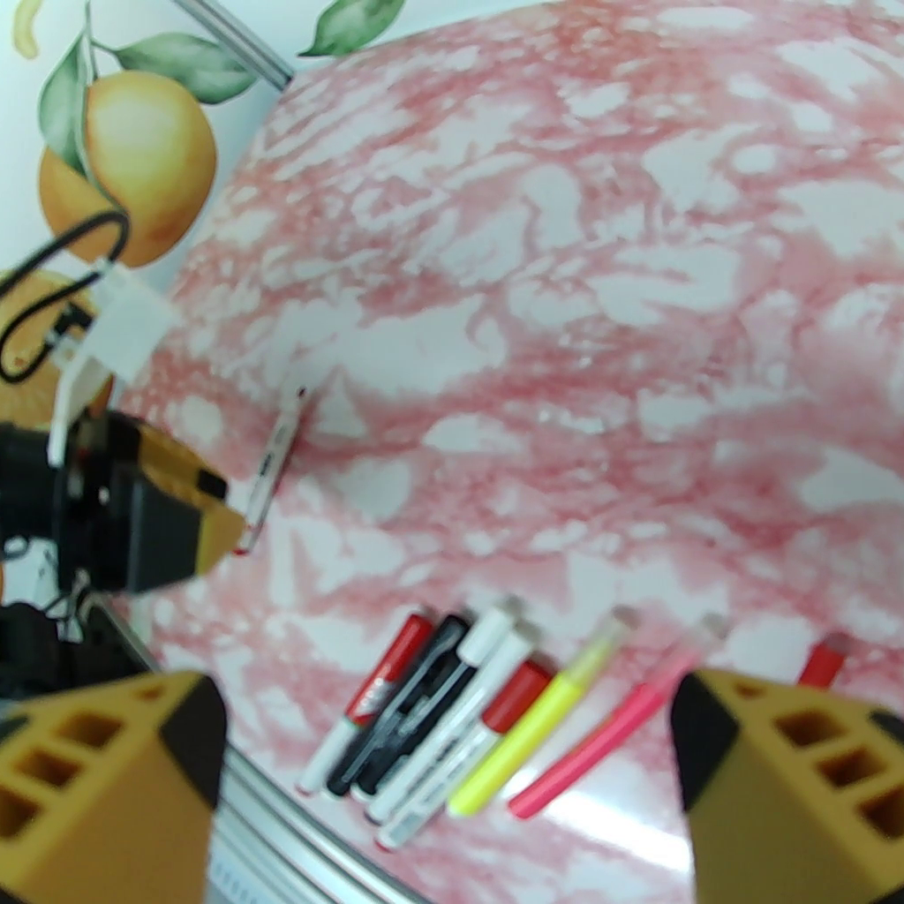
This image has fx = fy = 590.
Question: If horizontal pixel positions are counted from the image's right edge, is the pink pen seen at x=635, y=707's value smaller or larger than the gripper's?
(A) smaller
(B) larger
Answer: A

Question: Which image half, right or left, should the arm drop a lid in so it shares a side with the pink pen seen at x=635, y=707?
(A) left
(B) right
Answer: B

